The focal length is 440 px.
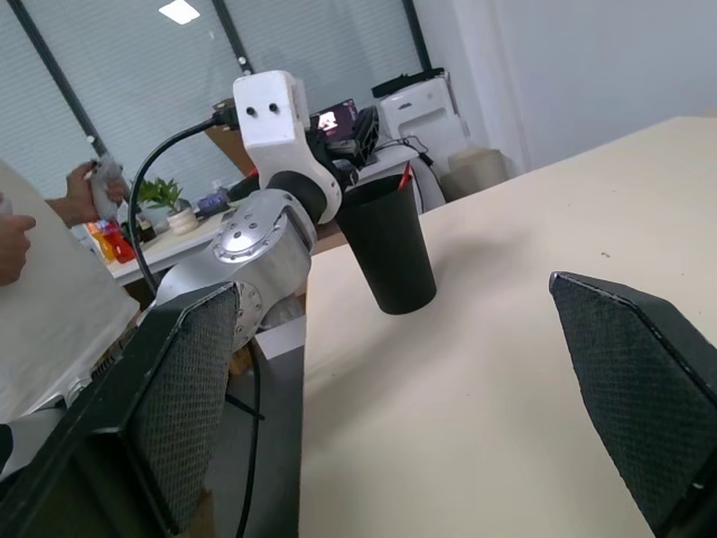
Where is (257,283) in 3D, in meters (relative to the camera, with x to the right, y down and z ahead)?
(-0.059, 0.009, 0.275)

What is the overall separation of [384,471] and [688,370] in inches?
8.98

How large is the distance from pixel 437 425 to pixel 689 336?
0.750ft

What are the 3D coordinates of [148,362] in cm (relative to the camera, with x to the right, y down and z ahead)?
(-2.9, 1.3, 6.4)

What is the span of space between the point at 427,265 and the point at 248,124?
0.646 feet

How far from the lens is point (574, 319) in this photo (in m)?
0.091

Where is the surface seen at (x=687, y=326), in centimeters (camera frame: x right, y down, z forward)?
(5.1, 0.9, 6.8)

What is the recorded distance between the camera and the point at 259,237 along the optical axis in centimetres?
27.6

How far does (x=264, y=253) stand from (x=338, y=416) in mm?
132

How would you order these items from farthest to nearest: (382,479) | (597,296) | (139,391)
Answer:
(382,479) → (597,296) → (139,391)

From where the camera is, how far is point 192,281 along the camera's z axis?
273 mm

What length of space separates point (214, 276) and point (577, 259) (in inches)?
12.01

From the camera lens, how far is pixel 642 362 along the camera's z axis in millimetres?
70

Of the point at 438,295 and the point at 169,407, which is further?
the point at 438,295

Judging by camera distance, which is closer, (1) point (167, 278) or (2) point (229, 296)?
(2) point (229, 296)

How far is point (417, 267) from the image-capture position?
0.396 metres

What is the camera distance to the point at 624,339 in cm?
7.4

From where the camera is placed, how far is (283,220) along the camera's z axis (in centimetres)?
28.2

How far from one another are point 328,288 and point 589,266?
0.279 m

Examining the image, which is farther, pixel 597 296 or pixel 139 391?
pixel 597 296

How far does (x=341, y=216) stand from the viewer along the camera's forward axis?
1.234 ft

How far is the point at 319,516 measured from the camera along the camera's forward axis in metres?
0.250

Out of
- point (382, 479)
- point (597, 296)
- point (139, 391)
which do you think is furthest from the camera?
point (382, 479)
